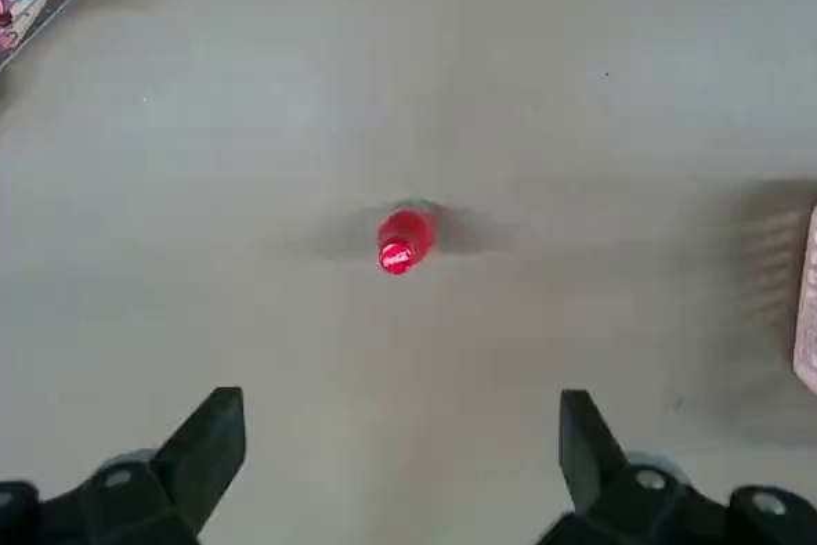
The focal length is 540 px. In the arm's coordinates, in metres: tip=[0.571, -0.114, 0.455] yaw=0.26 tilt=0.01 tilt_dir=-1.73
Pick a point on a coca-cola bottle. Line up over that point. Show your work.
Coca-cola bottle: at (401, 241)
Going straight down, the gripper lands at: (435, 213)
Offset right in the picture ≈ -0.025 m
Offset up in the picture ≈ -0.004 m
Picture right, in the arm's axes = (cos(yaw), sin(yaw)) = (cos(0.26), sin(0.26)) = (0.966, 0.257)
Picture up, in the arm's axes = (-sin(yaw), cos(yaw)) = (-0.257, 0.966)
Move = offset right × picture right + offset up × picture up = -0.025 × (0.966, 0.257) + (-0.004) × (-0.257, 0.966) = (-0.023, -0.010) m
Target = tip + move = (0.571, -0.114) + (-0.023, -0.010) = (0.548, -0.124) m
Length of the move = √((-0.023)² + (-0.010)²) = 0.025 m
Lined up to begin with (within 0.02 m)? 0.025 ≥ 0.02, so no
